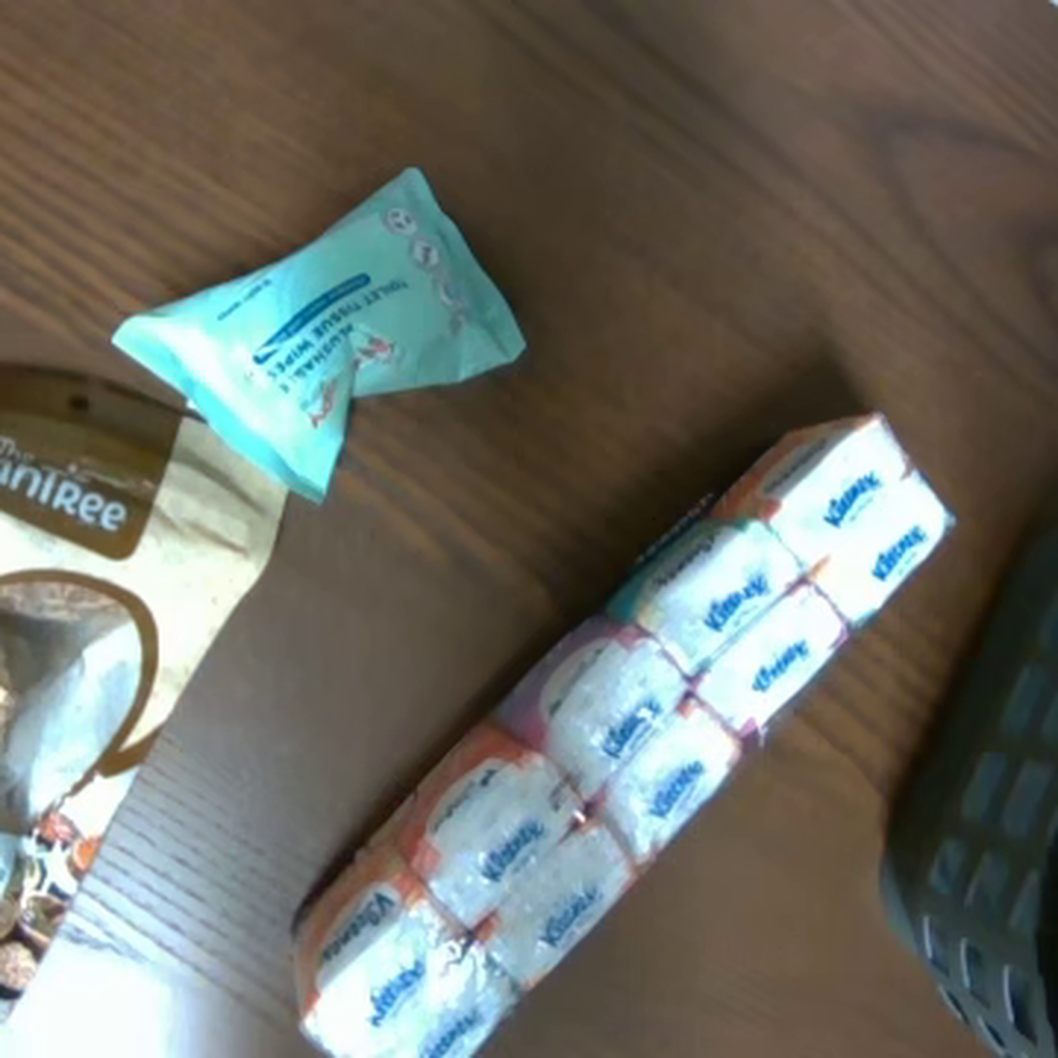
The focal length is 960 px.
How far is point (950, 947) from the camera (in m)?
0.332
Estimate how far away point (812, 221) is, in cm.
40.1
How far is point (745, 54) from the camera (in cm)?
39.9
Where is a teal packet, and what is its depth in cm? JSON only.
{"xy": [368, 318], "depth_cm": 32.6}
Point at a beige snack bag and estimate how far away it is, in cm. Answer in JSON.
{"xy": [69, 515], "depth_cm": 31.0}
